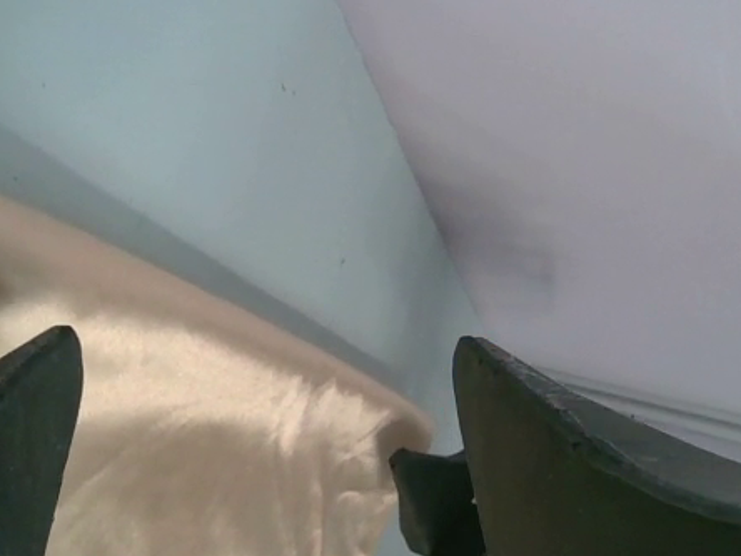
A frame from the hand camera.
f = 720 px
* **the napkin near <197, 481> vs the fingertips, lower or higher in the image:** lower
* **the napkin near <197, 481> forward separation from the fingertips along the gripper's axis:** 31mm
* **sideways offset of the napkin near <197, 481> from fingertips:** 28mm left
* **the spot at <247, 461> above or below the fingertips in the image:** below
